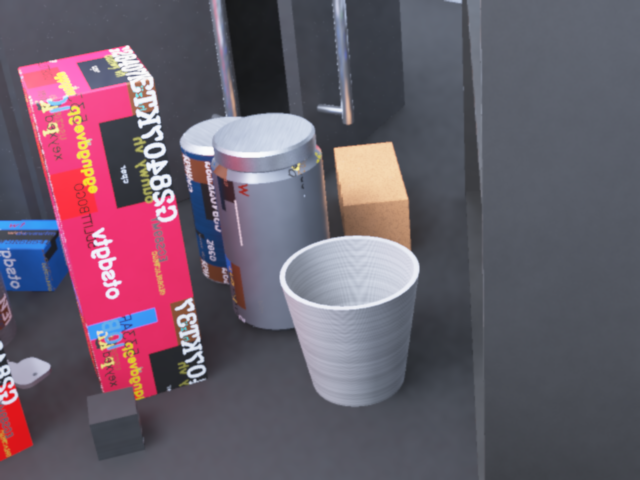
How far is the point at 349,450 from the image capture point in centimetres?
60.7

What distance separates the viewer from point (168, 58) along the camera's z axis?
0.863m

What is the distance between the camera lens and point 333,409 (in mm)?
643

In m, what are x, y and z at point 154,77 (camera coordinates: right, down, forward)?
(-0.145, -0.142, 0.860)

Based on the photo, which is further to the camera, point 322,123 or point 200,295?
point 322,123

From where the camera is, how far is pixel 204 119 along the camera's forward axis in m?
0.910

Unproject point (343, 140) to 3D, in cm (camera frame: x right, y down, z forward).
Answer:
(2.3, -9.8, 96.8)

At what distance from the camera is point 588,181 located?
309 mm

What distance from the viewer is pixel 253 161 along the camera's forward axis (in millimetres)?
655

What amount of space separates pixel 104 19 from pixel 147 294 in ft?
0.940

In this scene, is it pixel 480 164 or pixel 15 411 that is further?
pixel 15 411

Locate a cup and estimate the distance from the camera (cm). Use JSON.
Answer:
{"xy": [353, 337], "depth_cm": 60.4}

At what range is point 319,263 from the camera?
66.5 centimetres

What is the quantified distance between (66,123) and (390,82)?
53.0 centimetres

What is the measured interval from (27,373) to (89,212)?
169 mm

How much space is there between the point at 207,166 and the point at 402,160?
11.23 inches

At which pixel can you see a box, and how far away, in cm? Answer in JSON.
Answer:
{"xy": [117, 218], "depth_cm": 60.5}

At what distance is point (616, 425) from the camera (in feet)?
1.169

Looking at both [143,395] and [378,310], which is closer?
[378,310]
